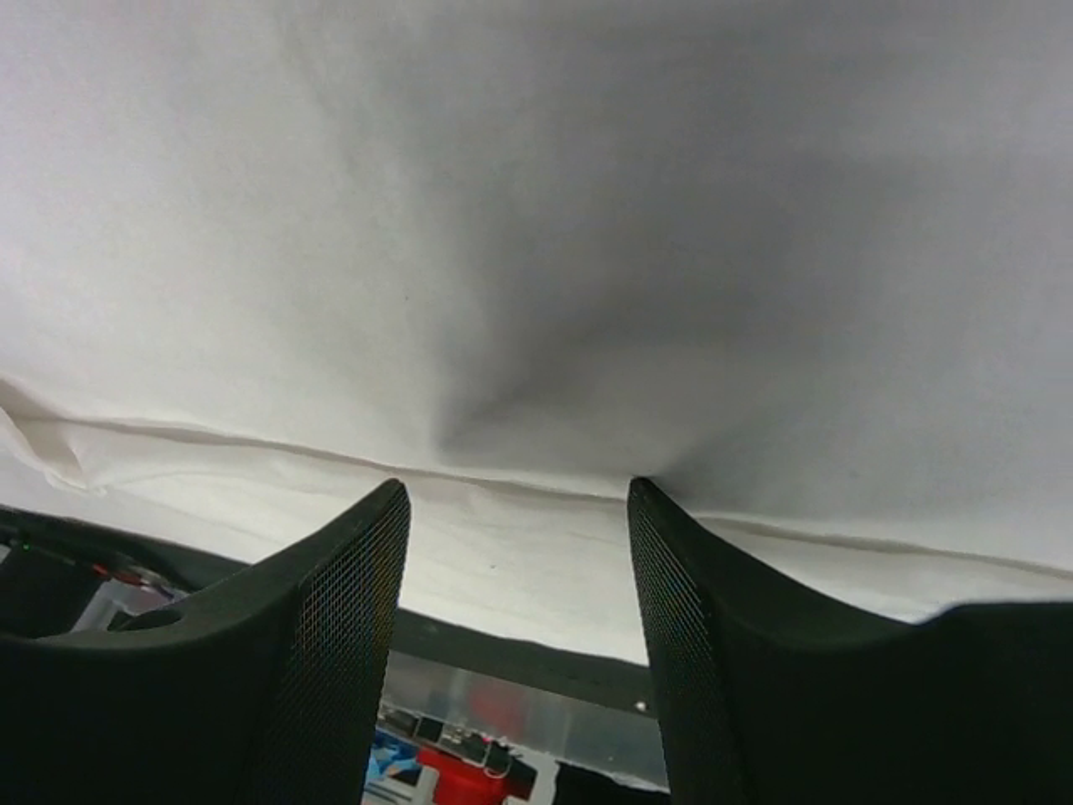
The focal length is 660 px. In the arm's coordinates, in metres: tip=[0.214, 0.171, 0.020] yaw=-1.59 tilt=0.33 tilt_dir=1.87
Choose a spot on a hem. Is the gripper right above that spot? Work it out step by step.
Hem: pixel (503, 478)
Where the gripper would land: (524, 465)
Error right in the picture ≈ -0.006 m
Error up in the picture ≈ -0.010 m
Picture right, in the arm's axes = (cos(yaw), sin(yaw)) = (cos(-1.59), sin(-1.59)) = (-0.019, -1.000)
Picture up, in the arm's axes = (-sin(yaw), cos(yaw)) = (1.000, -0.019)
Move = error right × picture right + error up × picture up = -0.006 × (-0.019, -1.000) + (-0.010) × (1.000, -0.019) = (-0.010, 0.006) m
New position = tip + move = (0.214, 0.171) + (-0.010, 0.006) = (0.204, 0.177) m
Distance to move = √((-0.010)² + 0.006²) = 0.012 m
Lined up (within 0.02 m)? 0.012 < 0.02, so yes
